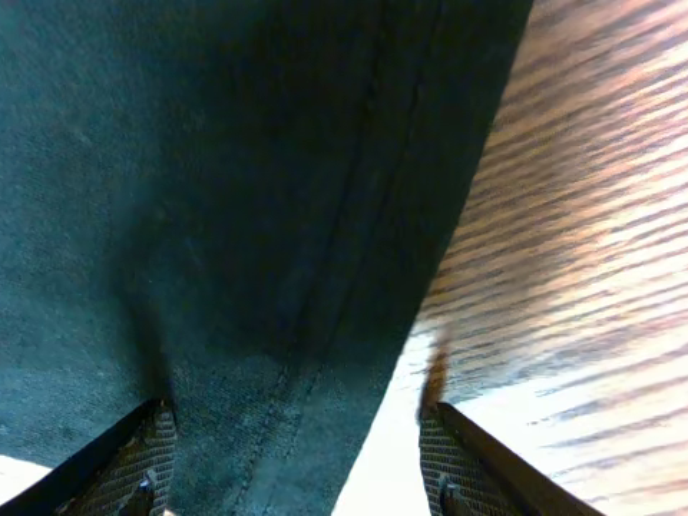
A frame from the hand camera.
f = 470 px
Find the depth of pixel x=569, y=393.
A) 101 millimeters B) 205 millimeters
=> A
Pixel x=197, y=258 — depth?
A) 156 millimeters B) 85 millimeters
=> B
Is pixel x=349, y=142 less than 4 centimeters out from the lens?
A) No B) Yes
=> A
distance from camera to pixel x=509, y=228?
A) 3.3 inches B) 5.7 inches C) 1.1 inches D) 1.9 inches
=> A
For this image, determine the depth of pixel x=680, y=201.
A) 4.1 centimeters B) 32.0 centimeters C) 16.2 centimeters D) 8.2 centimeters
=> D
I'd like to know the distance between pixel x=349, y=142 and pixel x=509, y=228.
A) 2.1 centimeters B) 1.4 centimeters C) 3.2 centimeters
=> C
